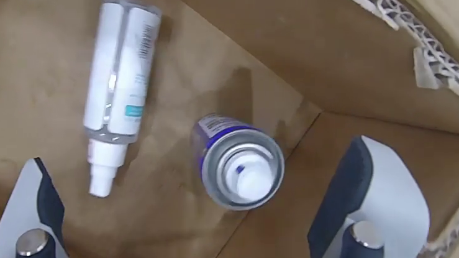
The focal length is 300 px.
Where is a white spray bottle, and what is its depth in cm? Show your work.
Pixel: (119, 73)
Edge pixels: (95, 196), (133, 0)
Size in pixels = sqrt((133 - 95)**2 + (196 - 0)**2) = 200 px
True size ~ 14.4 cm
Depth = focal length * true size / size in pixels = 300 * 14.4 / 200 = 21.6 cm
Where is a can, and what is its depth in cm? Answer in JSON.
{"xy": [237, 166], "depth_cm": 16.2}
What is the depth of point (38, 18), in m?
0.228
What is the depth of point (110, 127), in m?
0.211
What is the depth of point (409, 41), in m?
0.103
